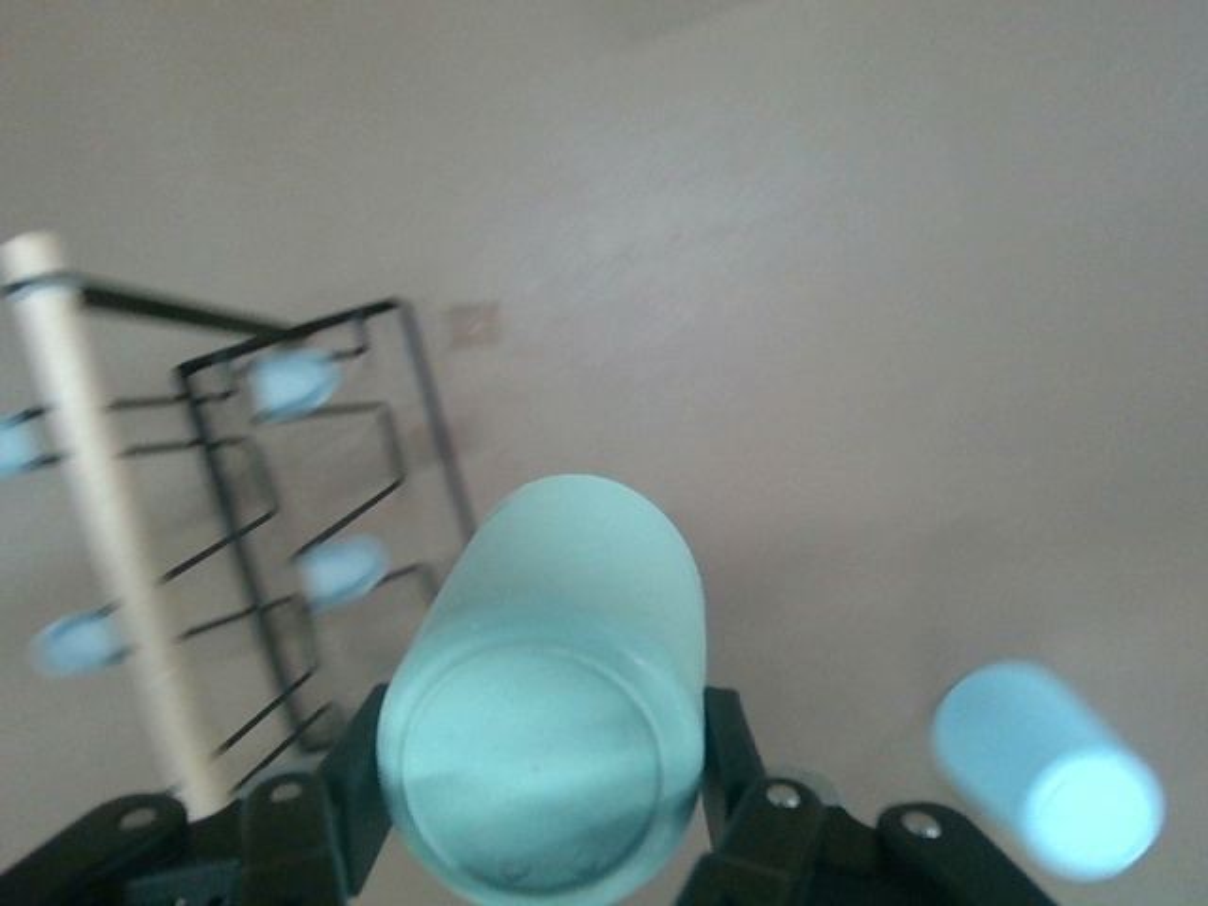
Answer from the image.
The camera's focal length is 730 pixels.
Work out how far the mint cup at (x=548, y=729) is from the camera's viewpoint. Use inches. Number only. 4.5
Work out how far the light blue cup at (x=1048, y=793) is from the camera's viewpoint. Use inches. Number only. 12.3
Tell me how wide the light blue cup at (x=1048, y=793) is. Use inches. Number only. 2.7
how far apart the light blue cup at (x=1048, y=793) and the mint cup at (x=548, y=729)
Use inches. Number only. 11.7
